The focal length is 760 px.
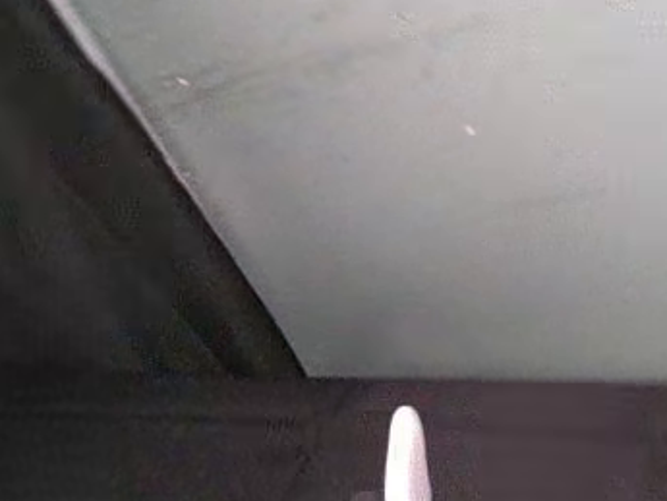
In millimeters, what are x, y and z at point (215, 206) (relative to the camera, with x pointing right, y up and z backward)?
(-152, 58, -992)

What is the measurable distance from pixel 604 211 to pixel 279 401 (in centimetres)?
36.6

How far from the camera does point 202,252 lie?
982mm

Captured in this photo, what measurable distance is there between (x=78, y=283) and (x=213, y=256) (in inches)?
6.71

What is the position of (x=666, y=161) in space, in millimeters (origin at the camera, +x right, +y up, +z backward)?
(293, 78, -658)

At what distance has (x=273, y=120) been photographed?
851 mm

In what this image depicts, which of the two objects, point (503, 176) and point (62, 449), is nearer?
point (62, 449)

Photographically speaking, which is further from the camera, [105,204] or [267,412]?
[105,204]

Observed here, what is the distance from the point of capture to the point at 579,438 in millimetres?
415

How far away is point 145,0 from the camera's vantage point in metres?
0.83

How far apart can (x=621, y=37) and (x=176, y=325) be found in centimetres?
66.5

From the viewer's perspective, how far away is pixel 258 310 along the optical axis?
1043 mm

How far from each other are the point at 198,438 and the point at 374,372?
1.619 ft

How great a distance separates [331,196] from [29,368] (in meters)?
0.39

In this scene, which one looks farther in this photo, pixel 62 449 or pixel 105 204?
pixel 105 204

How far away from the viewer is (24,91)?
882mm

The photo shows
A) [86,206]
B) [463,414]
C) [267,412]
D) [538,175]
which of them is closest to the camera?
[463,414]

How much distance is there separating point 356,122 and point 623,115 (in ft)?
0.89

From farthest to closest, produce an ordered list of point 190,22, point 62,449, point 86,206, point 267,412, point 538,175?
point 86,206
point 190,22
point 538,175
point 62,449
point 267,412

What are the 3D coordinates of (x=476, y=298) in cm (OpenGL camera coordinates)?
(16.5, -5.5, -87.4)

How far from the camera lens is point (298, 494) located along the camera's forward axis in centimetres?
48.8

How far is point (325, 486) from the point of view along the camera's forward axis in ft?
1.58

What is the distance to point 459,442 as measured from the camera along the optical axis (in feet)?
1.50
